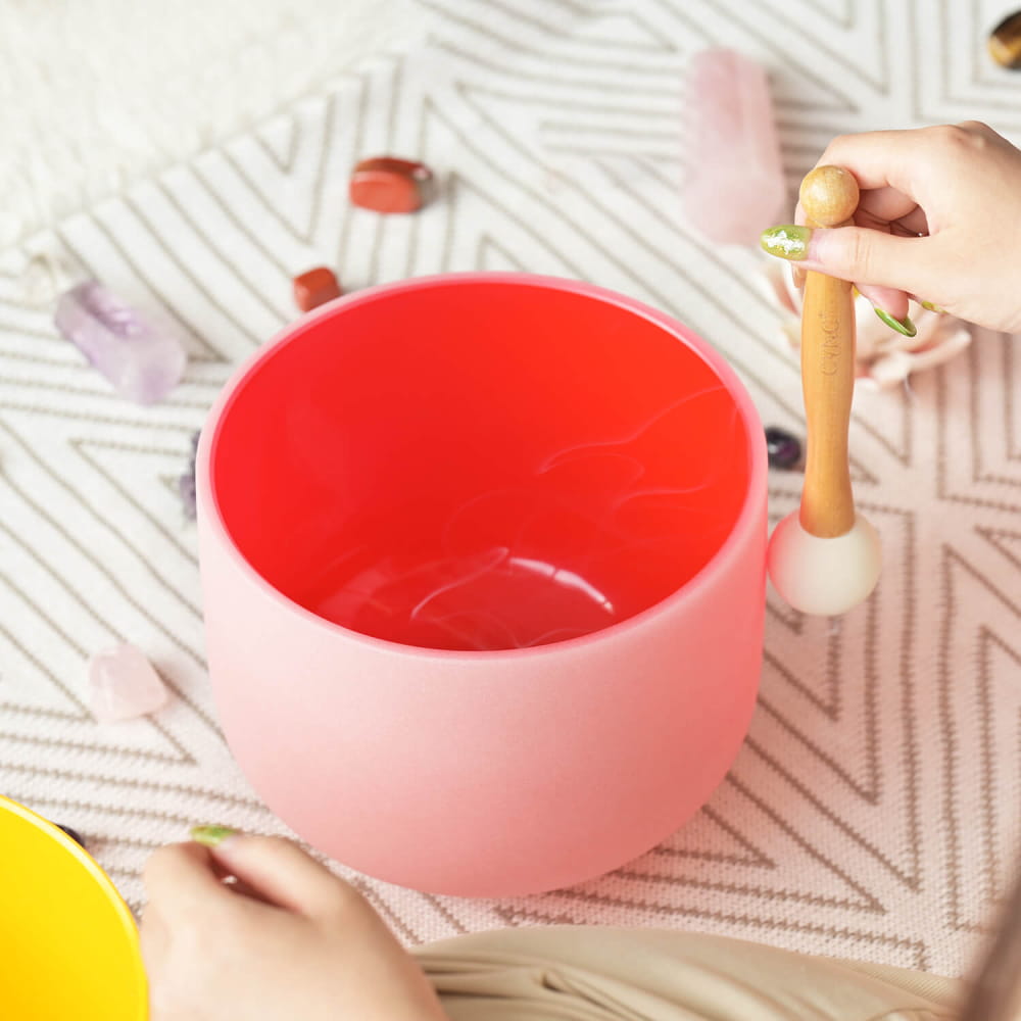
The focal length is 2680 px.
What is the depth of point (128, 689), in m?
1.076
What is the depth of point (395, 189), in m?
1.292
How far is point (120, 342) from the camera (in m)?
1.205
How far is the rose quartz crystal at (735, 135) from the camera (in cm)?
128.0
